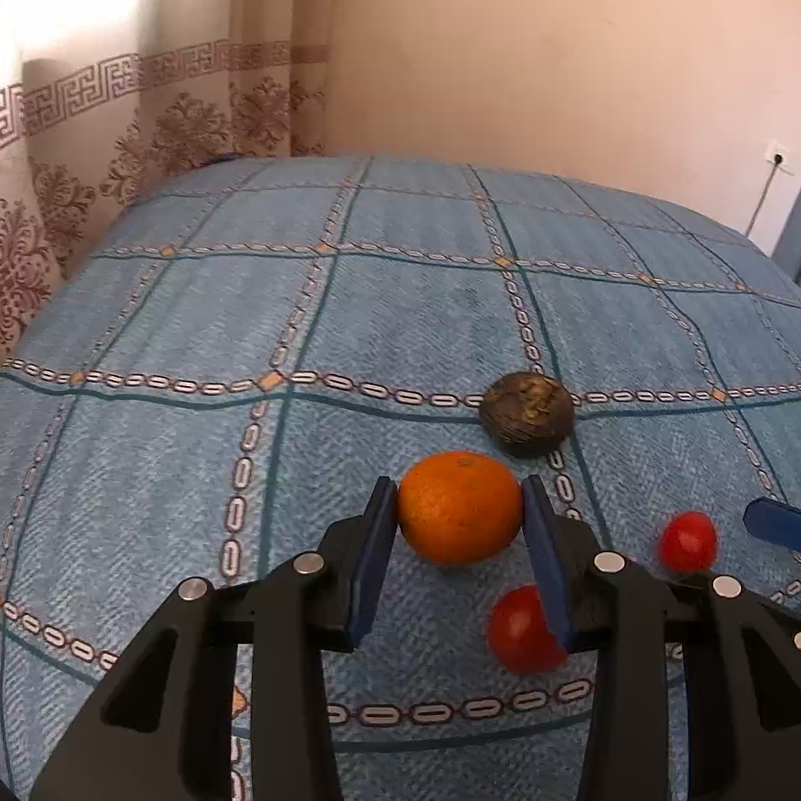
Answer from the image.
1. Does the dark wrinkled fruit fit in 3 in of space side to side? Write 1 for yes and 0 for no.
1
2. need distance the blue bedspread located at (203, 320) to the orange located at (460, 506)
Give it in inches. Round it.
About 7 in.
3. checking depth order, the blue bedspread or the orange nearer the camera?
The orange.
